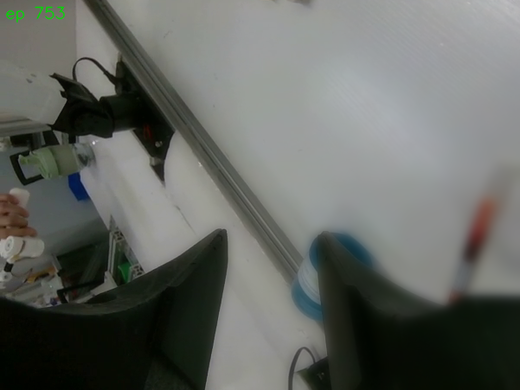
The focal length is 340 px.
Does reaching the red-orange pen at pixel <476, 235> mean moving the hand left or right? right
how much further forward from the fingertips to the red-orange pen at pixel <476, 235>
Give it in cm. 6.2 centimetres
